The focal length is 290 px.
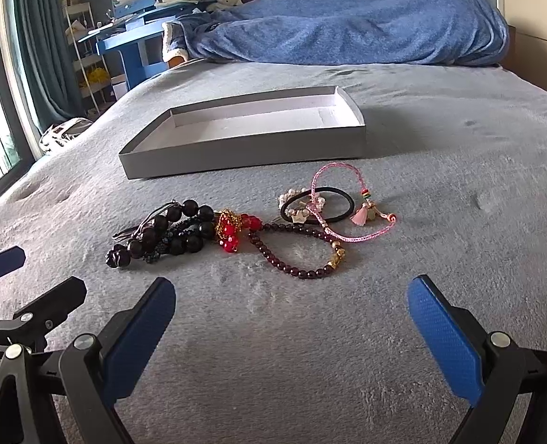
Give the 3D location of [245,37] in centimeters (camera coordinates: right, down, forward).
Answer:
(-11.8, -71.8, 96.7)

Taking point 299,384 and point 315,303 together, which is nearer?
point 299,384

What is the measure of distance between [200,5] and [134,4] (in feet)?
2.05

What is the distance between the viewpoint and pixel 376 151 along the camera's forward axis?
1.025 feet

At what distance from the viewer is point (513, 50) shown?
2.812 ft

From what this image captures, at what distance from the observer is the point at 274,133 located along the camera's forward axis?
288mm

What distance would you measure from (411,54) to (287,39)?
46.2 cm

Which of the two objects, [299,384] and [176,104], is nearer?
[299,384]

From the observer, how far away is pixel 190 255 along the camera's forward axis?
0.721 feet

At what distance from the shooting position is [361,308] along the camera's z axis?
0.522 ft

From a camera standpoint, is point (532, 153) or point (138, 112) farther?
point (138, 112)

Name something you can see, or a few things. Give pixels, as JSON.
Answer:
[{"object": "woven pink cord bracelet", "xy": [335, 198]}]

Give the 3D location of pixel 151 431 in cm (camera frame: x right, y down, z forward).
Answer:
(-6.3, 10.7, 11.0)

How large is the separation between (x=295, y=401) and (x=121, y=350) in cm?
8.9

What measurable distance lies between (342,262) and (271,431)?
118 millimetres

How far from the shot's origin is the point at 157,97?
68.1 cm

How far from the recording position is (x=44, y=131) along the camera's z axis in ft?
4.78

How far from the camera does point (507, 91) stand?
0.50m
